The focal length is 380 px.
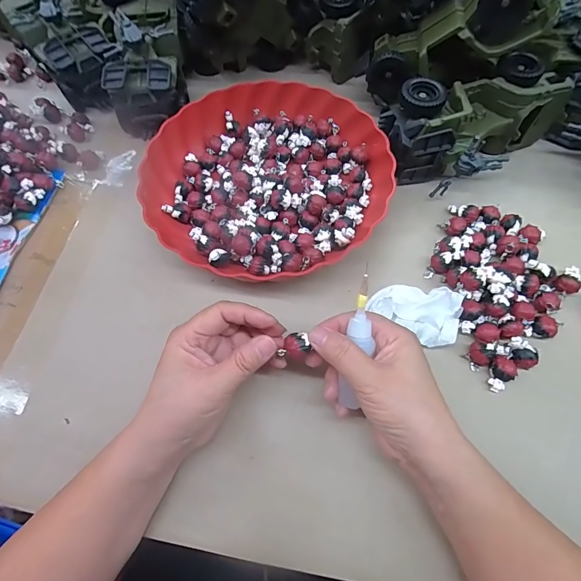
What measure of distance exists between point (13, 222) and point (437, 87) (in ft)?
1.494

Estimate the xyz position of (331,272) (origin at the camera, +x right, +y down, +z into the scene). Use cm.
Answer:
(4.0, -1.8, 36.7)

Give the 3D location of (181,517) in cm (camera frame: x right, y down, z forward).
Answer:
(-8.1, 16.9, 28.1)

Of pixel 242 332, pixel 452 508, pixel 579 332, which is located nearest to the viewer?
pixel 452 508

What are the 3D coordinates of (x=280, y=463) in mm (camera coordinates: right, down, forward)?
(-8, 136, 296)

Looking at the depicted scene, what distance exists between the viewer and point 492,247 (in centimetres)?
36.5

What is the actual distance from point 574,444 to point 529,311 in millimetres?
112

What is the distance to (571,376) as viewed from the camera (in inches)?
12.64

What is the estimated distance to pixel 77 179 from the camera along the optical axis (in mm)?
443

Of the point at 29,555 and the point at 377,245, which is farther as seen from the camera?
the point at 377,245

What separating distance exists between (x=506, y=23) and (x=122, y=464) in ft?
1.630

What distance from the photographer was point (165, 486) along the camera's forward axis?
0.917 ft

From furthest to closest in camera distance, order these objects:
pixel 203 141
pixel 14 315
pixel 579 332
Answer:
pixel 203 141 > pixel 14 315 > pixel 579 332

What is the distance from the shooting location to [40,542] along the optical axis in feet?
0.818

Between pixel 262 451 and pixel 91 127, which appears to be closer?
pixel 262 451

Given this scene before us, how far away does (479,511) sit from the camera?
0.227m

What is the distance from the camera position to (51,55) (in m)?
0.438

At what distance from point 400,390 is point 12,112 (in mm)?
541

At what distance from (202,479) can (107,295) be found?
195mm

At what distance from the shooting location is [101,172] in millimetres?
450

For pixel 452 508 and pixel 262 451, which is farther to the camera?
pixel 262 451

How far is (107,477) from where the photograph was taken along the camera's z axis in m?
0.255

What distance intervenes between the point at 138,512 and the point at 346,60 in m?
0.512
